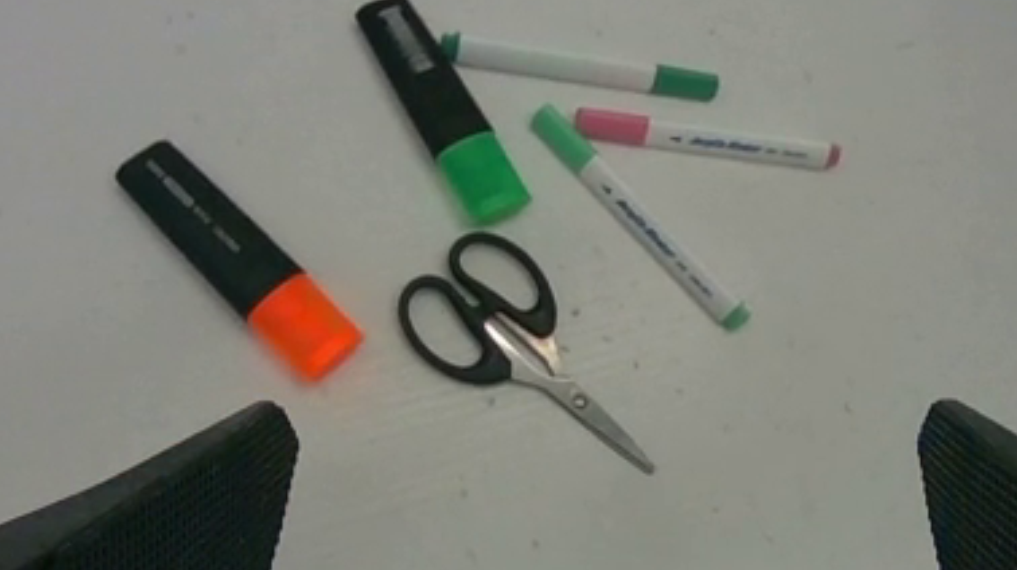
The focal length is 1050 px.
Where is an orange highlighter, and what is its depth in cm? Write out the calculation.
Pixel: (254, 275)
Endpoints: (137, 154), (338, 364)
Apparent size = √((338 − 137)² + (364 − 154)²) = 291 px
True size ≈ 10.5 cm
Distance from the camera = focal length × true size ÷ apparent size = 1050 × 10.5 ÷ 291 = 37.9 cm
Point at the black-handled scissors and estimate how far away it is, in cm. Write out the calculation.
Pixel: (517, 340)
Endpoints: (446, 278), (632, 464)
Apparent size = √((632 − 446)² + (464 − 278)²) = 263 px
True size ≈ 10.2 cm
Distance from the camera = focal length × true size ÷ apparent size = 1050 × 10.2 ÷ 263 = 40.7 cm
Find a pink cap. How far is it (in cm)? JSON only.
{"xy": [601, 125], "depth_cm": 44.2}
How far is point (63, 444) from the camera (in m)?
0.345
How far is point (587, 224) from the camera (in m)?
0.432
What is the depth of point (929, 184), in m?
0.494
